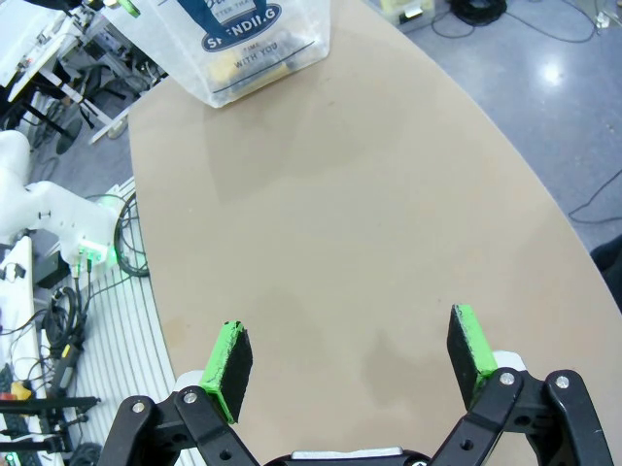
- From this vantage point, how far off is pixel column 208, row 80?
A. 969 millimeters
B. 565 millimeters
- B
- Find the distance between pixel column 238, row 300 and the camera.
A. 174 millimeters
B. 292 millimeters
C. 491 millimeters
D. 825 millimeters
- C
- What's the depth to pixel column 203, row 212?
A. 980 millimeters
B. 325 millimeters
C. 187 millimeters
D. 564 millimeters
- D
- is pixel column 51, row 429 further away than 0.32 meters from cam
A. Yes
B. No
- A
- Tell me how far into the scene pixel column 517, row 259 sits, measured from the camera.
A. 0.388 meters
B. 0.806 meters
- A
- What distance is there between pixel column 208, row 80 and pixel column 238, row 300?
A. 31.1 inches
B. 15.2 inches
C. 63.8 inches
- B
